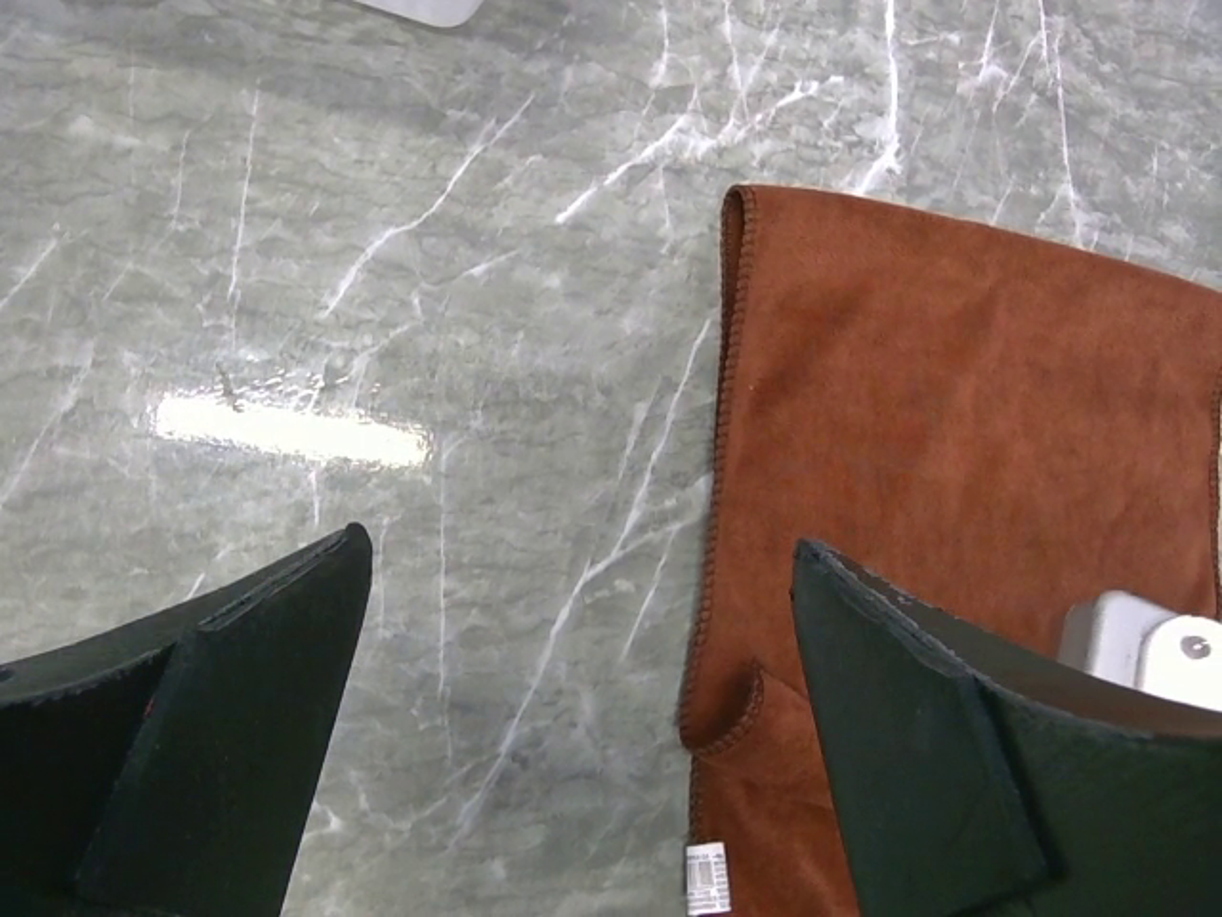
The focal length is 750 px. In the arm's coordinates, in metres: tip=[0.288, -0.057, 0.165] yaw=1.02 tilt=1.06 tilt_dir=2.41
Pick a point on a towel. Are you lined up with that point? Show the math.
Towel: at (969, 405)
Going straight down, the gripper lands at: (481, 562)
Gap right in the picture ≈ 0.229 m
Gap up in the picture ≈ 0.077 m
Picture right, in the arm's axes = (cos(yaw), sin(yaw)) = (cos(1.02), sin(1.02)) = (0.523, 0.852)
Picture up, in the arm's axes = (-sin(yaw), cos(yaw)) = (-0.852, 0.523)
Move = gap right · picture right + gap up · picture up = 0.229 · (0.523, 0.852) + 0.077 · (-0.852, 0.523) = (0.054, 0.235) m
Target = tip + move = (0.288, -0.057) + (0.054, 0.235) = (0.342, 0.178) m
Distance to move = √(0.054² + 0.235²) = 0.241 m
Lined up (within 0.02 m)? 0.241 ≥ 0.02, so no
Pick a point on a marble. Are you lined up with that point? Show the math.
Marble: at (346, 262)
Going straight down, the gripper lands at: (481, 562)
Gap right in the picture ≈ -0.057 m
Gap up in the picture ≈ 0.115 m
Picture right, in the arm's axes = (cos(yaw), sin(yaw)) = (cos(1.02), sin(1.02)) = (0.523, 0.852)
Picture up, in the arm's axes = (-sin(yaw), cos(yaw)) = (-0.852, 0.523)
Move = gap right · picture right + gap up · picture up = -0.057 · (0.523, 0.852) + 0.115 · (-0.852, 0.523) = (-0.128, 0.012) m
Target = tip + move = (0.288, -0.057) + (-0.128, 0.012) = (0.160, -0.045) m
Distance to move = √((-0.128)² + 0.012²) = 0.129 m
Lined up (within 0.02 m)? 0.129 ≥ 0.02, so no
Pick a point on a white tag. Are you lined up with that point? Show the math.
White tag: at (707, 860)
Going straight down, the gripper lands at: (481, 562)
Gap right in the picture ≈ 0.093 m
Gap up in the picture ≈ -0.117 m
Picture right, in the arm's axes = (cos(yaw), sin(yaw)) = (cos(1.02), sin(1.02)) = (0.523, 0.852)
Picture up, in the arm's axes = (-sin(yaw), cos(yaw)) = (-0.852, 0.523)
Move = gap right · picture right + gap up · picture up = 0.093 · (0.523, 0.852) + (-0.117) · (-0.852, 0.523) = (0.148, 0.018) m
Target = tip + move = (0.288, -0.057) + (0.148, 0.018) = (0.436, -0.039) m
Distance to move = √(0.148² + 0.018²) = 0.149 m
Lined up (within 0.02 m)? 0.149 ≥ 0.02, so no
